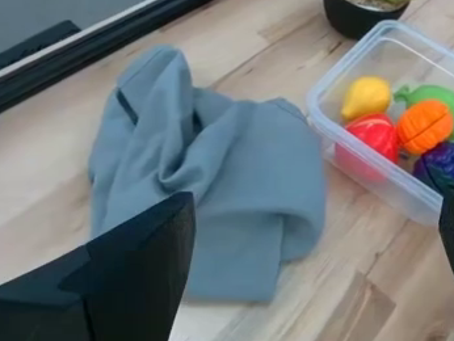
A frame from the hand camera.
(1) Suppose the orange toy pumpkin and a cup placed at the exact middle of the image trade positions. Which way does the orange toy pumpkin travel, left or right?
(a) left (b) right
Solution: (a) left
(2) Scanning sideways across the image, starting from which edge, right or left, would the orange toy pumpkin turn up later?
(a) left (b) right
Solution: (a) left
